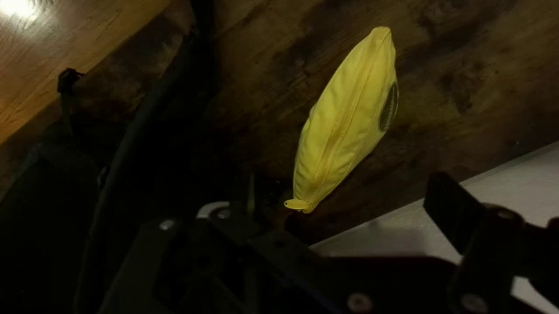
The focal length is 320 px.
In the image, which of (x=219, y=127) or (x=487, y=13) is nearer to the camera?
(x=487, y=13)

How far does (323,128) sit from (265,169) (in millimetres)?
118

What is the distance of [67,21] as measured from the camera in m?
0.323

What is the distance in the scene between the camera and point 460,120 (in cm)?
36.0

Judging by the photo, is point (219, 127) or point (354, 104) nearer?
point (354, 104)

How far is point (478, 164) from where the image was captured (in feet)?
1.274

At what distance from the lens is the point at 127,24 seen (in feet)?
1.054

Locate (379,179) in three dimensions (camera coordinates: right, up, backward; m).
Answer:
(0.124, -0.027, -0.405)

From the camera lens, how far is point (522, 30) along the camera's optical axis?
1.014 ft

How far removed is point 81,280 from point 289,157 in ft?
0.791

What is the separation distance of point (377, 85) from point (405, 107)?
0.084 metres

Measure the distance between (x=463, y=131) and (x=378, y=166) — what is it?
0.101 m

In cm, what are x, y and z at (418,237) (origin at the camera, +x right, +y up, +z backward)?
(18.6, -10.9, -43.5)

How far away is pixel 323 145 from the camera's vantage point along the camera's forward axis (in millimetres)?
320

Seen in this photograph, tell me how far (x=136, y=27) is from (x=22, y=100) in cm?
17.1

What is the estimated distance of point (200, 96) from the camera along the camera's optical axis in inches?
13.61

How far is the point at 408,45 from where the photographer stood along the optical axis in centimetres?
32.0

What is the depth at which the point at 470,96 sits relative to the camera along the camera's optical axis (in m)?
0.345

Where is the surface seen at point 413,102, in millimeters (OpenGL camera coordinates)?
(144, 61, -351)

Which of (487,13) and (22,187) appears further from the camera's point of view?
(22,187)

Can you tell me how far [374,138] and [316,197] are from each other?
9.2 cm
